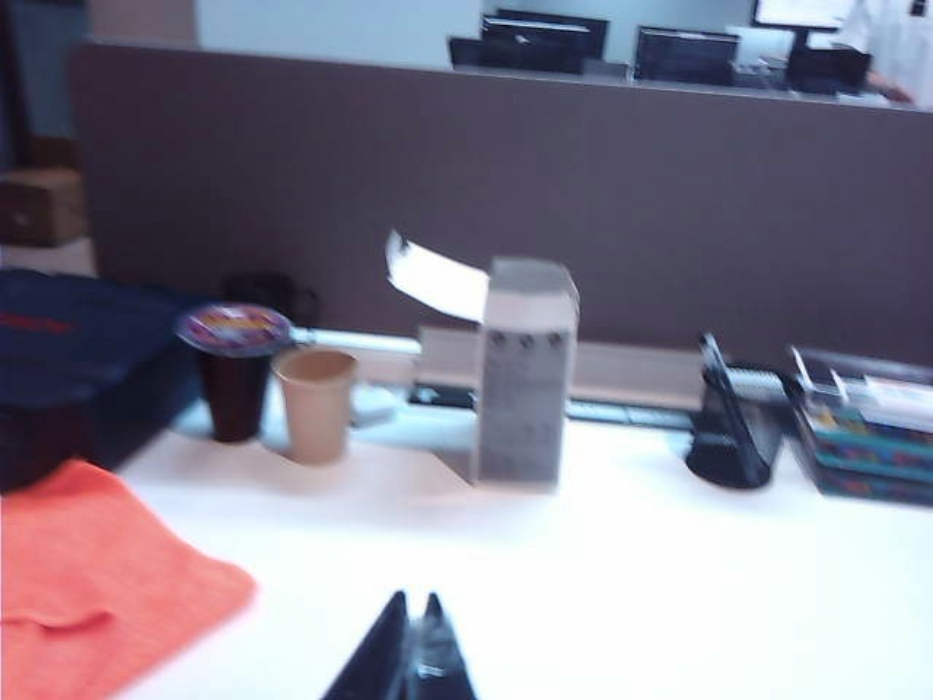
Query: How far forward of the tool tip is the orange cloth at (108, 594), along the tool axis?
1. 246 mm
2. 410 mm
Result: 1.
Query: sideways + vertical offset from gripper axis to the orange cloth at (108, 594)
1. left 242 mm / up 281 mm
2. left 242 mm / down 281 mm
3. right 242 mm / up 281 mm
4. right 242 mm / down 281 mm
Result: 2.
